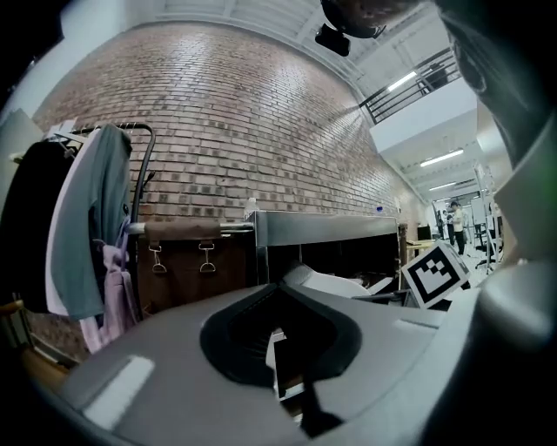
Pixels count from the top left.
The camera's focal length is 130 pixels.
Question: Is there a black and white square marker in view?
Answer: Yes, a black and white square marker is visible on the right side.

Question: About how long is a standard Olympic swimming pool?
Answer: A standard Olympic swimming pool is 50 metres long.

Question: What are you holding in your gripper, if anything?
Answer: Nothing that I can see

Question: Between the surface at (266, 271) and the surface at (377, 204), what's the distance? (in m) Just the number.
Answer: 1.96

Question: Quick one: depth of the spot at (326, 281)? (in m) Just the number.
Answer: 0.26

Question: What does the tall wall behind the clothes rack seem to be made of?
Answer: It seems to be made of bricks.

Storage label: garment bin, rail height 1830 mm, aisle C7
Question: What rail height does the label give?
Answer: 1830 mm

